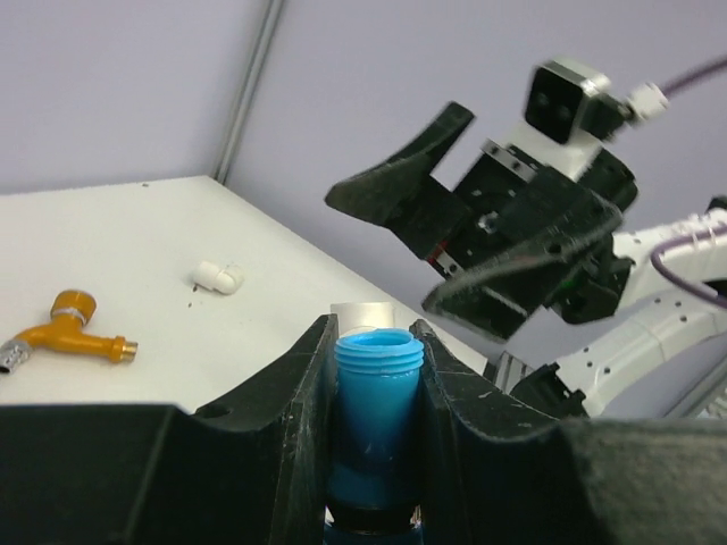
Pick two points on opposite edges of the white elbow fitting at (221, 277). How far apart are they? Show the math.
Actual span ≈ 6.6 cm
Edges: (195, 270), (241, 283)
Span in the image = sqrt((241 - 195)^2 + (283 - 270)^2) = 48 px
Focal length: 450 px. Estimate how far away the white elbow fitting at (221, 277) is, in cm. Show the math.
Distance from the camera = focal length * actual span / span in the image = 450 * 6.6 / 48 = 61.9 cm
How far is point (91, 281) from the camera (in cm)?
55.1
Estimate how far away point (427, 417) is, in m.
0.094
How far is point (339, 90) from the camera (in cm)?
86.6
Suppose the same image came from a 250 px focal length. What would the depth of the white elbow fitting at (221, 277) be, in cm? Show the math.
Distance from the camera = focal length * actual span / span in the image = 250 * 6.6 / 48 = 34.4 cm
